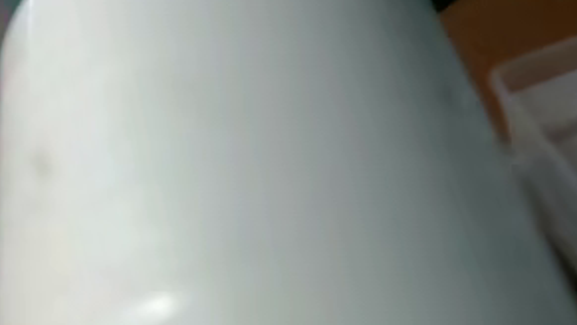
Euclidean distance the surface at x=353, y=90 to the surface at x=373, y=226: 0.7 inches
the surface at x=88, y=240 range from camera: 2.6 inches
the surface at x=353, y=90 z-depth: 2.8 inches
the surface at x=201, y=163 distance from lens: 2.5 inches
the surface at x=373, y=226 depth (from camera): 2.4 inches
distance from camera to the surface at x=367, y=42: 3.0 inches
real distance the surface at x=46, y=189 to the surface at x=88, y=240: 0.4 inches
the surface at x=46, y=189 camera depth: 2.8 inches
